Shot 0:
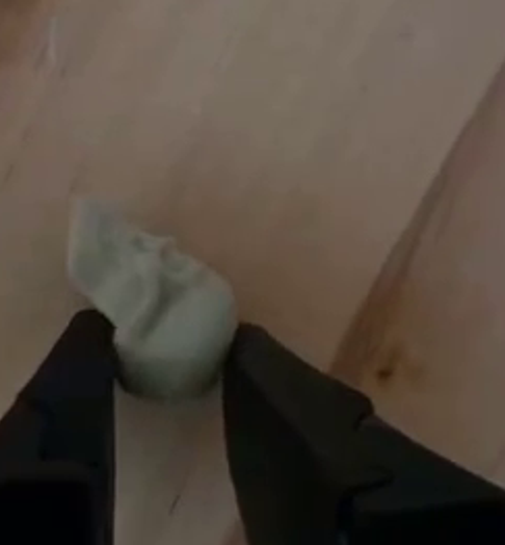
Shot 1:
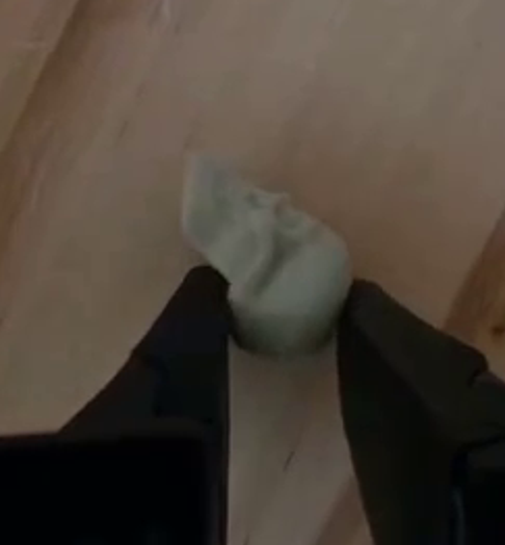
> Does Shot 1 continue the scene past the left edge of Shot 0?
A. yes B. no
A
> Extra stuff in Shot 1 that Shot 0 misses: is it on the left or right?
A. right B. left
B
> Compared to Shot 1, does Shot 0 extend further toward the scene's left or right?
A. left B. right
B
